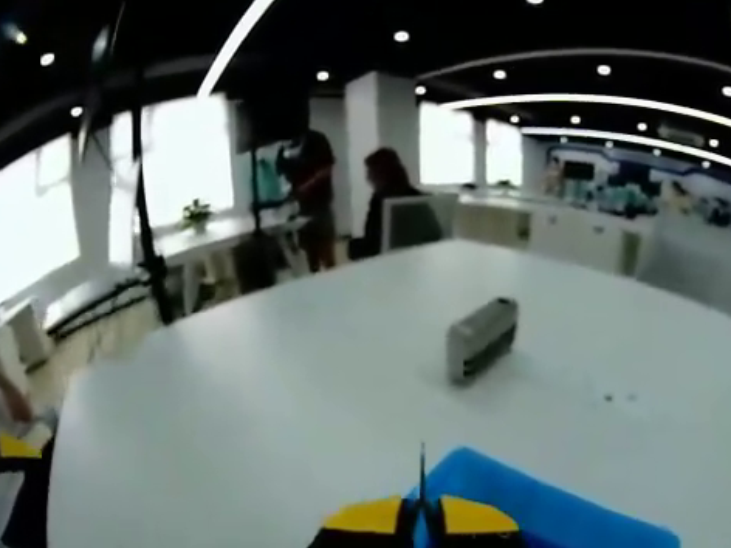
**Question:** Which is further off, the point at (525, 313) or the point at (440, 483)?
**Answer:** point at (525, 313)

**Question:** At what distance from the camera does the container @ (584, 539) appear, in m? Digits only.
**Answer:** 0.116

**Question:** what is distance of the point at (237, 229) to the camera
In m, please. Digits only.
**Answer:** 2.229

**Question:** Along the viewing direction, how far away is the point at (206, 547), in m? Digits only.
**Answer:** 0.161

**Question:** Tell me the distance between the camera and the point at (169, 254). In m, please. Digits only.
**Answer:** 1.784

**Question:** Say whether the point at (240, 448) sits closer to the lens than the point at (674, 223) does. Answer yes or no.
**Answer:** Yes

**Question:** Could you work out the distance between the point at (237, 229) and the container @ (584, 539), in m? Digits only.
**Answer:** 2.411

